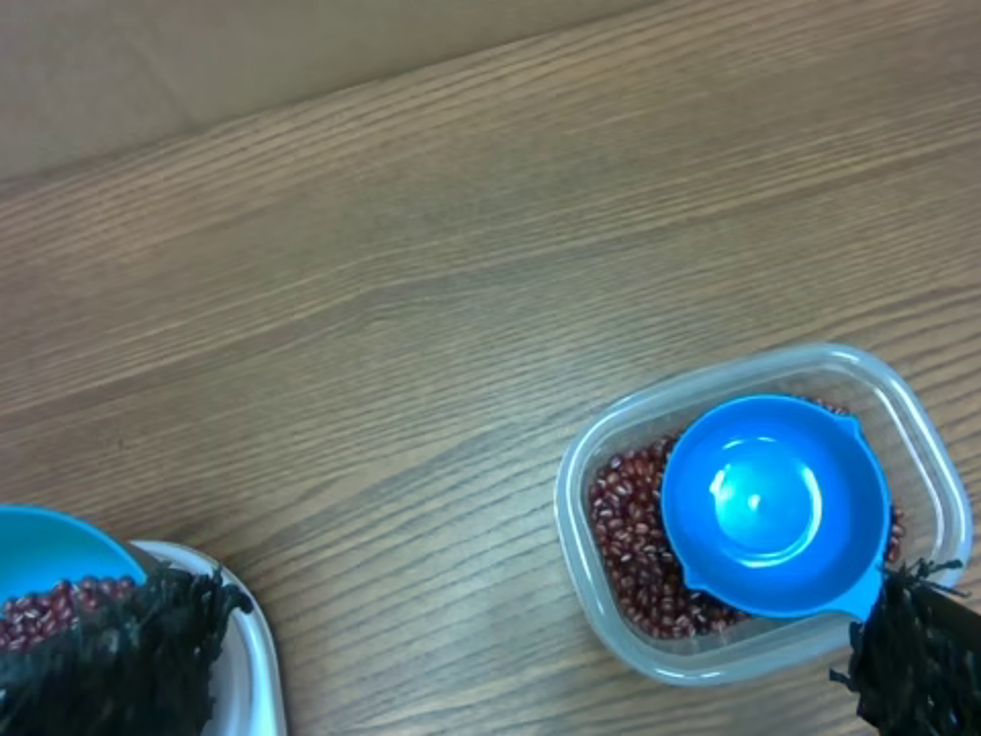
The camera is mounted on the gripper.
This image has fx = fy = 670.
How far must I push the gripper forward so the fingertips line up with the blue bowl located at 775,503, in cm? A rough figure will do.
Answer:
17 cm
Compared with the jaws, is the blue bowl located at 775,503 on the left or the right?
Answer:
right
